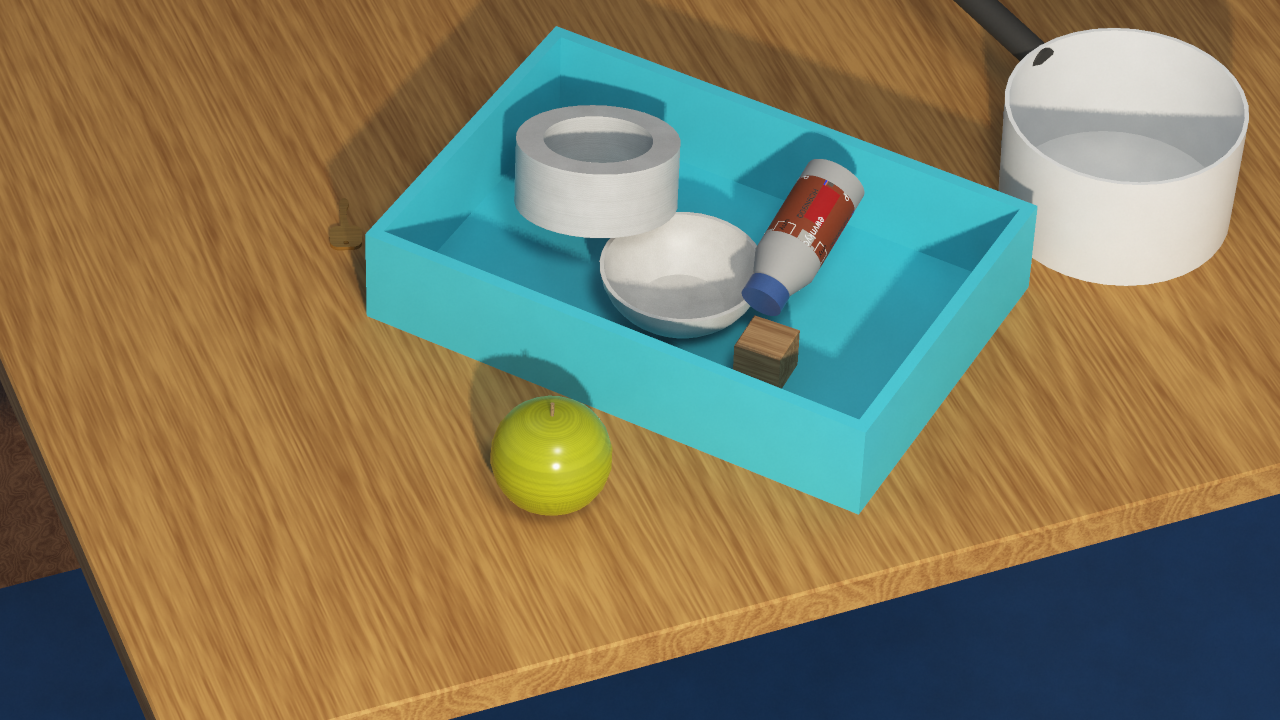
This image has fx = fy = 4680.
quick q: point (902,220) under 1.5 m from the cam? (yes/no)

No.

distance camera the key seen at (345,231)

Approximately 3.28 m.

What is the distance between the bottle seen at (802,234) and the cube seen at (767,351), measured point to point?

Approximately 0.08 m.

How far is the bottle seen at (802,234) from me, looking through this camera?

Approximately 3.16 m.

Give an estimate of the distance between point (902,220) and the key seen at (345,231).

Approximately 0.39 m.

